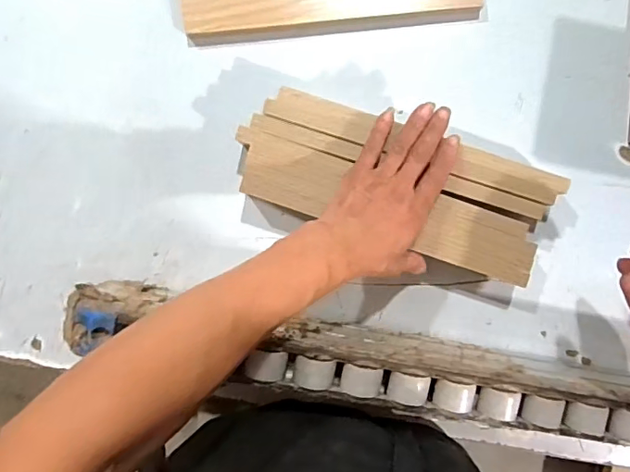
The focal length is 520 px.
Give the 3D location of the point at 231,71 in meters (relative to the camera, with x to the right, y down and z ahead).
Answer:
(-0.082, -0.168, 0.555)

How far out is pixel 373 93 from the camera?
0.54 m

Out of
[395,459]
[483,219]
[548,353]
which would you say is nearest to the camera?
[395,459]

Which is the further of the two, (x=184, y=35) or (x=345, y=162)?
(x=184, y=35)

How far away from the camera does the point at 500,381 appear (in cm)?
43.7

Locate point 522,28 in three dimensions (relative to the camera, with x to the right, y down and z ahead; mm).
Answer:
(224, -220, 540)

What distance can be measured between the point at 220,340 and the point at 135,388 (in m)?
0.06

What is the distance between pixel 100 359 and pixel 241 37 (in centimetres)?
36.8

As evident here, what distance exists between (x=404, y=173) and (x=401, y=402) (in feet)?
0.67

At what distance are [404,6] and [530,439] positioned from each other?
0.50 m

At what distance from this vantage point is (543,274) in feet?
1.79

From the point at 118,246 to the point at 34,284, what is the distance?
95 millimetres

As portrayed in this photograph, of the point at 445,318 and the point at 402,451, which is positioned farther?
the point at 445,318

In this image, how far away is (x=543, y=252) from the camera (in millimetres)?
548

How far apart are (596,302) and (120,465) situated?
0.50 meters

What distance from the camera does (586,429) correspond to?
1.424ft

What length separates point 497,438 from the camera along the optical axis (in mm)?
556

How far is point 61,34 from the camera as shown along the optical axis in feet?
1.83

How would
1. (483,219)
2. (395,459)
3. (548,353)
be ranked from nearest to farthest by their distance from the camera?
(395,459) < (483,219) < (548,353)

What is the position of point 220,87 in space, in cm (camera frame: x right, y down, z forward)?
(-9.3, -15.1, 55.5)

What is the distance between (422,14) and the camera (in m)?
0.55

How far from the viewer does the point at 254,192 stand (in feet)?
1.66
